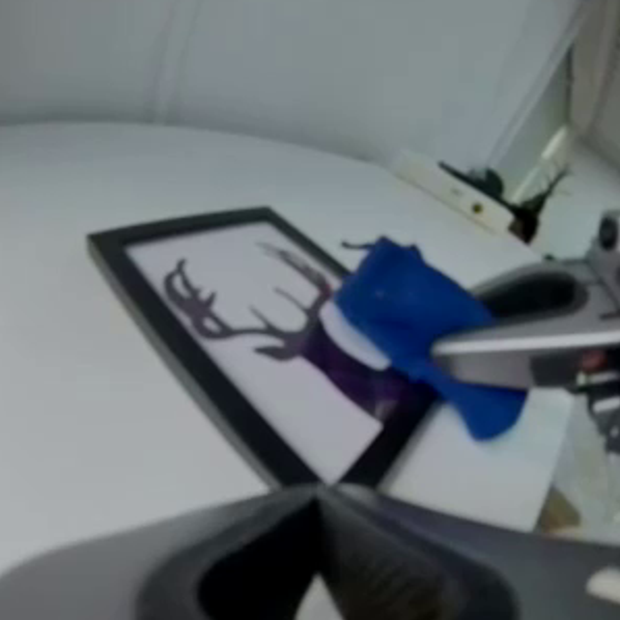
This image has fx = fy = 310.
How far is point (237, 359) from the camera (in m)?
0.148
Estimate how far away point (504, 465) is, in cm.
17.1
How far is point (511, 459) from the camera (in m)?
0.177
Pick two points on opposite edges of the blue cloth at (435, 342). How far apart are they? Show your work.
Actual size ≈ 5.7 cm
Opposite edges: (407, 375), (475, 299)
Size in the image = √((475 - 407)² + (375 - 299)²) = 102 px
